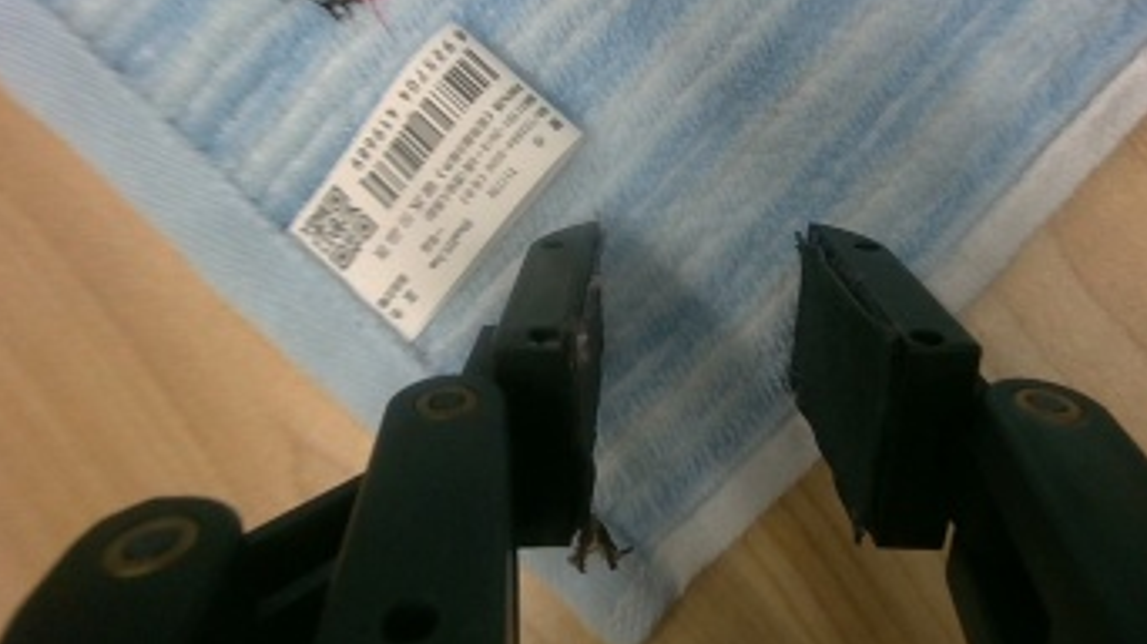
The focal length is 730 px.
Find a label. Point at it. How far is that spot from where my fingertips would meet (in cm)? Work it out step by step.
Where the fingertips would meet: at (687, 296), depth ≈ 11.2 cm
Label: at (464, 142), depth ≈ 11.8 cm
Ahead = object depth - fingertip depth = 11.8 - 11.2 = 0.6 cm
Right of the fingertips ≈ -3.5 cm
Down from the fingertips ≈ -2.5 cm
Distance = √(ahead² + right² + down²) = √(0.6² + (-3.5)² + (-2.5)²) = 4.3 cm
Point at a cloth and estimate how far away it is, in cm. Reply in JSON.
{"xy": [846, 41], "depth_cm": 11.7}
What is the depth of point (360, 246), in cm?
11.8
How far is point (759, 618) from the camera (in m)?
0.114
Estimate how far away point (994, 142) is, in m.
0.115
